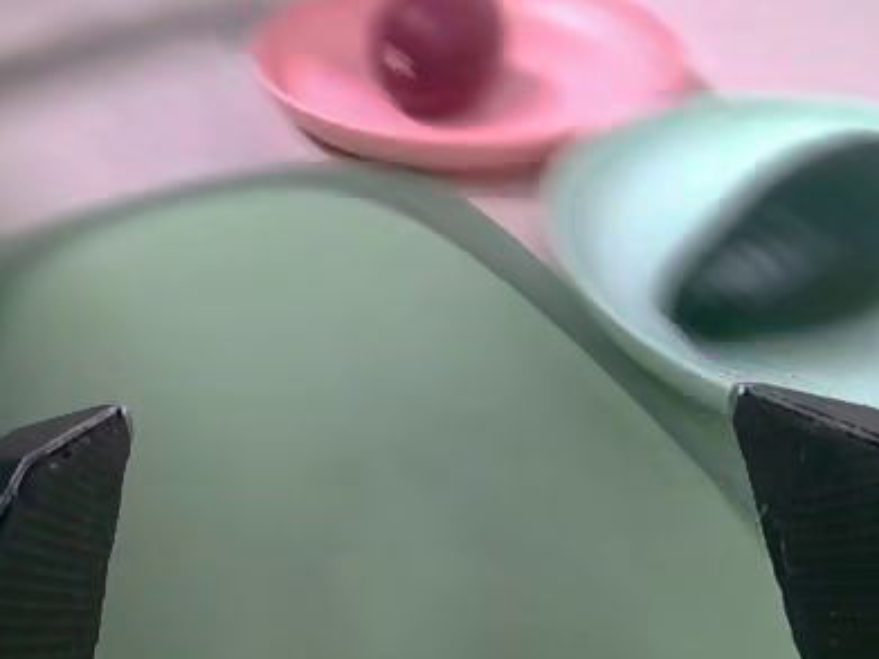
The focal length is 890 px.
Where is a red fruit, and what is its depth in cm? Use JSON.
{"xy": [437, 39], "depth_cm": 36.1}
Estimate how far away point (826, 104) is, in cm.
33.6
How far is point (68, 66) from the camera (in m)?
0.45
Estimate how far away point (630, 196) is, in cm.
31.8
